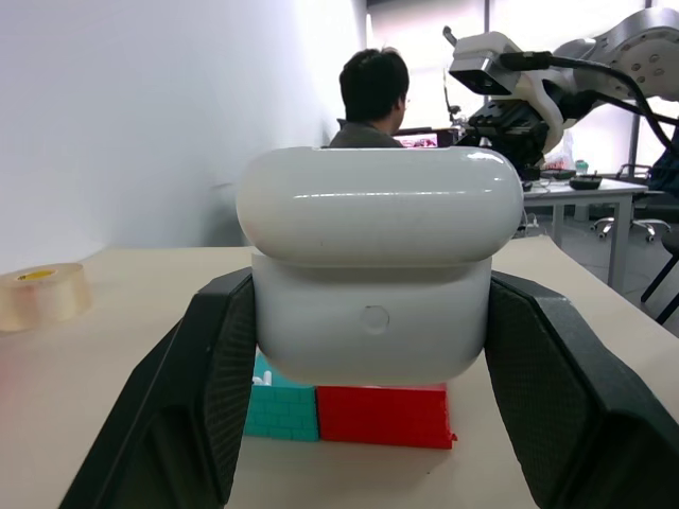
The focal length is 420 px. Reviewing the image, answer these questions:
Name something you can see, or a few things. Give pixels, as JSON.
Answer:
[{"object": "person", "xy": [371, 100]}]

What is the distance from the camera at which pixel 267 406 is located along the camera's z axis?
9.70 inches

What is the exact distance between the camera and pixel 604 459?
6.2 cm

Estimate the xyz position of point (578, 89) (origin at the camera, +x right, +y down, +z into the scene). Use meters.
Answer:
(0.202, -0.139, 0.340)

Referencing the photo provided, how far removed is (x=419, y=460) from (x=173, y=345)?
20.1 cm

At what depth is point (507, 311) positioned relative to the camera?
8.2 cm

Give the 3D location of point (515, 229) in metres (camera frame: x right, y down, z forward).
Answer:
(0.034, -0.005, 0.079)

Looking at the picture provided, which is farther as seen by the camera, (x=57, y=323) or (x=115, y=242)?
(x=115, y=242)

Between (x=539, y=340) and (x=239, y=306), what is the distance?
0.180ft

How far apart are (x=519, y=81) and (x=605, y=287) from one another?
0.23 metres

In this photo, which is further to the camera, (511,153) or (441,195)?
(511,153)

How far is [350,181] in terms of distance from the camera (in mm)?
77

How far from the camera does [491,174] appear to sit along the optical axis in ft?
0.25

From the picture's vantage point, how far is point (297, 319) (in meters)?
0.09

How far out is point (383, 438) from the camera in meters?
0.23

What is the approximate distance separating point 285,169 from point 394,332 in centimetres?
3.9

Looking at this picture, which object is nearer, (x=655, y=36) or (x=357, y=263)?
(x=357, y=263)

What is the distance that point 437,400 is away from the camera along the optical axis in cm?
21.8
